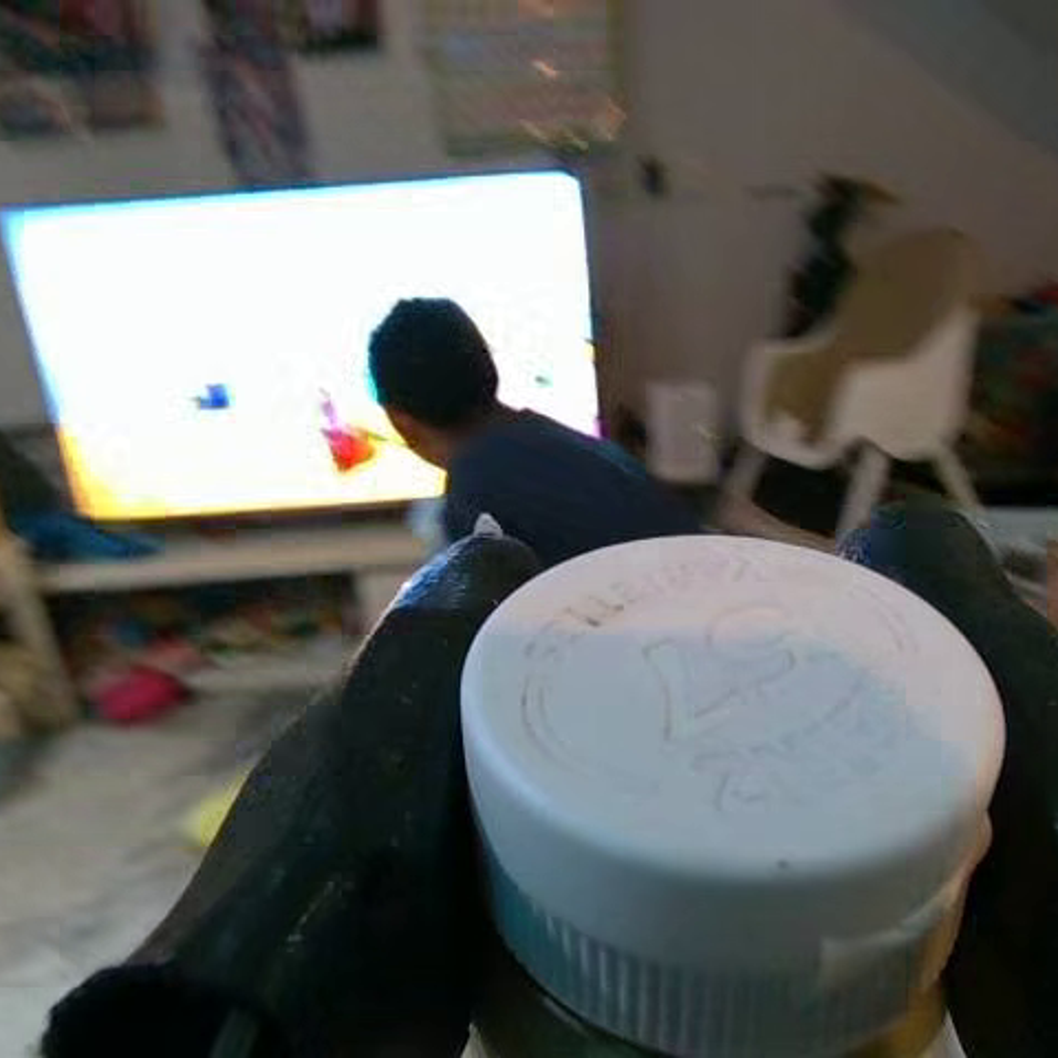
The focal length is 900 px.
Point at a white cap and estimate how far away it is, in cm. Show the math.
Location: (735, 739)
Opposite edges: (474, 797), (988, 797)
Size in pixels = 988 - 474 = 514 px
Physical size ~ 3.3 cm
Distance from the camera = focal length * physical size / size in pixels = 900 * 3.3 / 514 = 5.8 cm
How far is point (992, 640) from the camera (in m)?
0.069
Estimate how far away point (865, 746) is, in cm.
5.9
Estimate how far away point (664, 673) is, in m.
0.063
